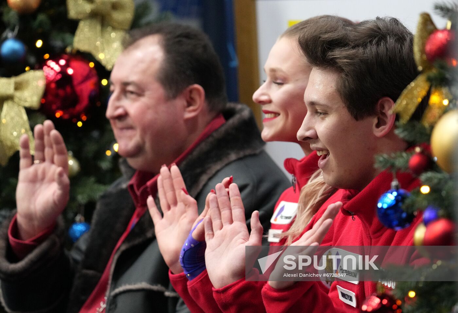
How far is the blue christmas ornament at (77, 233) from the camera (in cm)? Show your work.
Endpoints: (70, 238), (87, 223)
Real size ~ 4.9 cm
Size in the image = sqrt((87 - 70)**2 + (238 - 223)**2) = 23 px
Focal length ~ 2720 px
Depth = focal length * real size / size in the image = 2720 * 4.9 / 23 = 579.5 cm
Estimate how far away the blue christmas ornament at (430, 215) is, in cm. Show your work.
Endpoints: (430, 205), (430, 223)
Real size ~ 2.5 cm
Size in the image = 223 - 205 = 18 px
Depth = focal length * real size / size in the image = 2720 * 2.5 / 18 = 377.8 cm
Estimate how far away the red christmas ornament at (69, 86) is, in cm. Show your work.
Endpoints: (68, 54), (68, 119)
Real size ~ 13.8 cm
Size in the image = 119 - 54 = 65 px
Depth = focal length * real size / size in the image = 2720 * 13.8 / 65 = 577.5 cm
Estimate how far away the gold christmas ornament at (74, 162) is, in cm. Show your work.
Endpoints: (70, 150), (72, 176)
Real size ~ 5.5 cm
Size in the image = sqrt((72 - 70)**2 + (176 - 150)**2) = 26 px
Depth = focal length * real size / size in the image = 2720 * 5.5 / 26 = 575.4 cm
